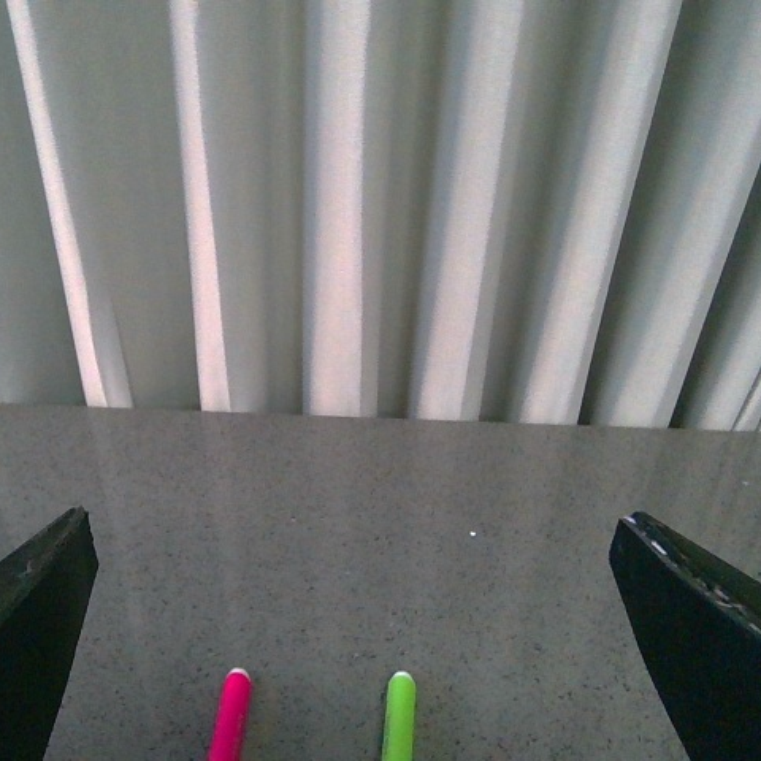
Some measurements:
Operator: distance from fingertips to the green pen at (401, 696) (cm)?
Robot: Approximately 30.8 cm.
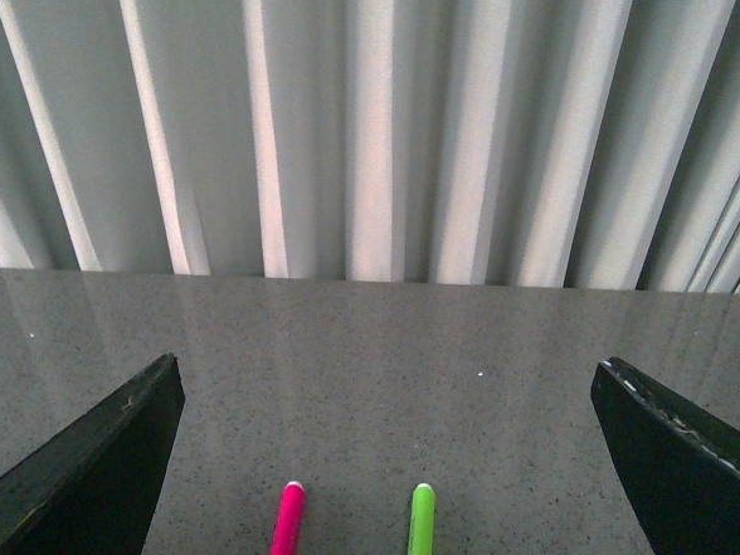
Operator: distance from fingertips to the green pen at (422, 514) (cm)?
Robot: Approximately 30.6 cm.
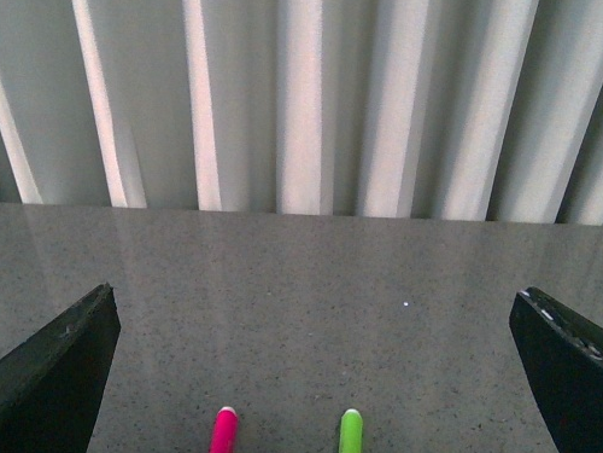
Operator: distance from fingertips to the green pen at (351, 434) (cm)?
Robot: Approximately 30.5 cm.
